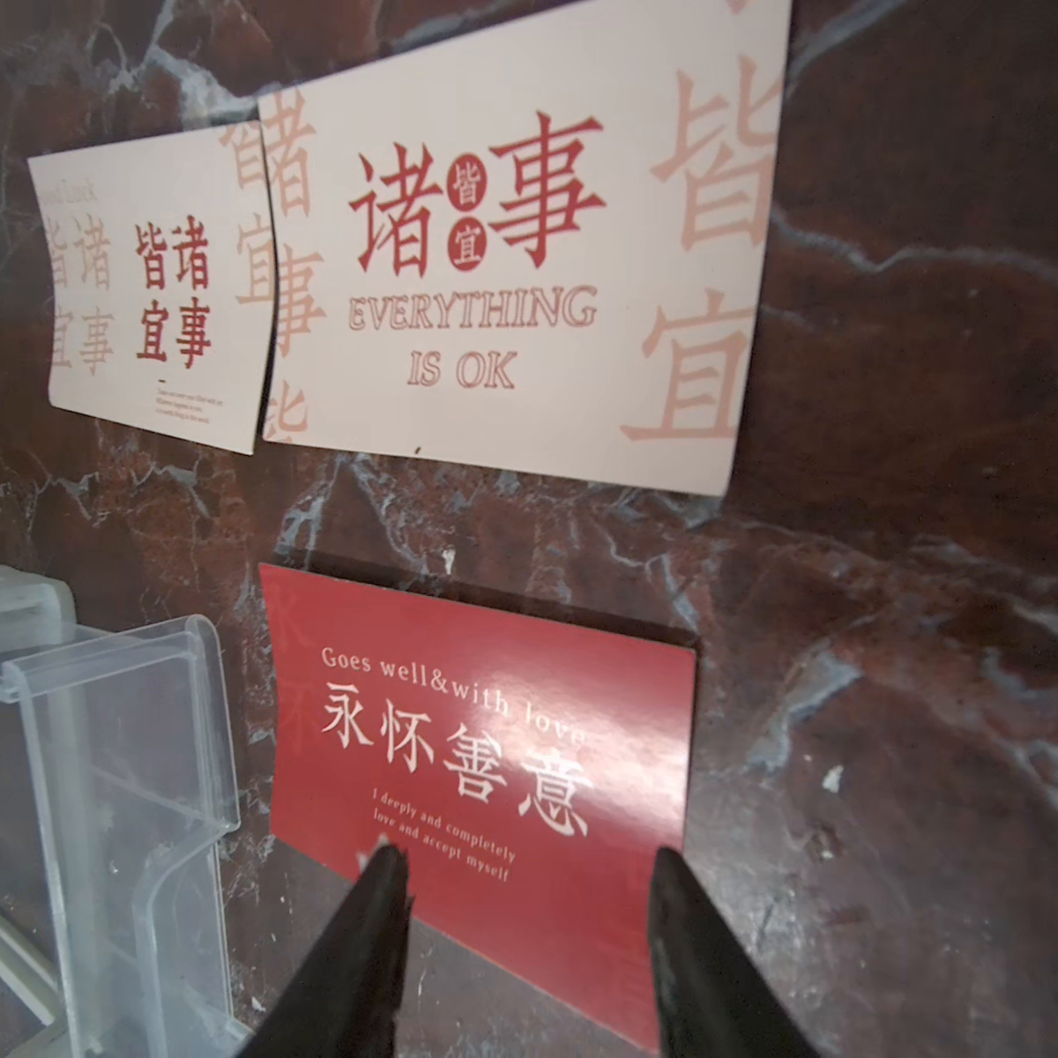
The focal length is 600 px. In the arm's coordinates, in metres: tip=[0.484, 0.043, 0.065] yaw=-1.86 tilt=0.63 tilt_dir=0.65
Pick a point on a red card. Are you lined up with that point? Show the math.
Red card: at (479, 733)
Going straight down, the gripper lands at: (640, 738)
Error right in the picture ≈ -0.047 m
Error up in the picture ≈ -0.009 m
Picture right, in the arm's axes = (cos(yaw), sin(yaw)) = (cos(-1.86), sin(-1.86)) = (-0.285, -0.958)
Picture up, in the arm's axes = (-sin(yaw), cos(yaw)) = (0.958, -0.285)
Move = error right × picture right + error up × picture up = -0.047 × (-0.285, -0.958) + (-0.009) × (0.958, -0.285) = (0.005, 0.048) m
Goal = tip + move = (0.484, 0.043) + (0.005, 0.048) = (0.489, 0.091) m
Length of the move = √(0.005² + 0.048²) = 0.048 m
Lined up (within 0.02 m)? 0.048 ≥ 0.02, so no
